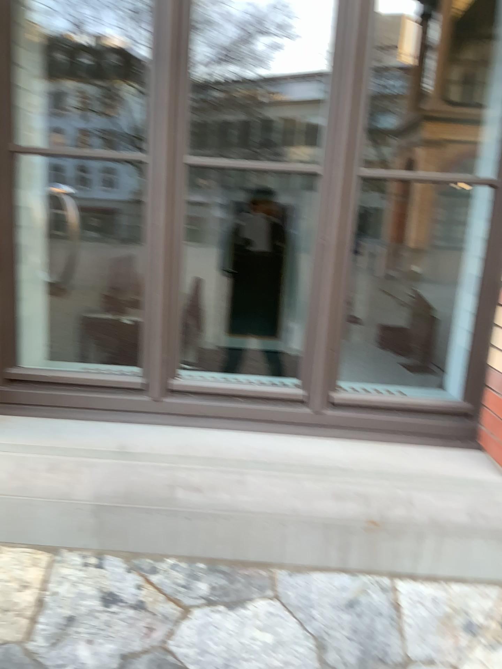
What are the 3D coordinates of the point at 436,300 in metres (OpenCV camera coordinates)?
(1.35, -0.19, 4.00)

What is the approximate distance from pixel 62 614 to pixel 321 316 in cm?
128

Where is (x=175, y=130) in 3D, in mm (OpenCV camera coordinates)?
(-242, -637, 1791)

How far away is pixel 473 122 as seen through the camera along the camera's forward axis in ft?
13.4

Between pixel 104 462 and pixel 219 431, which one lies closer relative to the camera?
pixel 104 462

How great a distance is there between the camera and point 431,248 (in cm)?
399

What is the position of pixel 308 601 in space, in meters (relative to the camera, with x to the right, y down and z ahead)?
(0.18, 0.85, 1.72)

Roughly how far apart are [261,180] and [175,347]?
25.4 inches

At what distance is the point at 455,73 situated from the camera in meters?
3.91

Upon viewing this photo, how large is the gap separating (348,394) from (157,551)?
0.82m

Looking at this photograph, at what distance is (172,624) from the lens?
5.76 feet

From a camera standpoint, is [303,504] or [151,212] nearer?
[303,504]

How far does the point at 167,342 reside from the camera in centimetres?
191

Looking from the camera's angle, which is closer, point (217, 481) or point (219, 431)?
point (217, 481)

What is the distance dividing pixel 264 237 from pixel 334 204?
0.26 metres

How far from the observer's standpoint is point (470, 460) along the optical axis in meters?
1.80

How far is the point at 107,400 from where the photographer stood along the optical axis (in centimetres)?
196

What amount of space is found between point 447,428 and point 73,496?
4.24 feet

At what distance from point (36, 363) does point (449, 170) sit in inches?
130

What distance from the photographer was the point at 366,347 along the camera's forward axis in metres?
4.02

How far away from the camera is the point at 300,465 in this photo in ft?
5.75
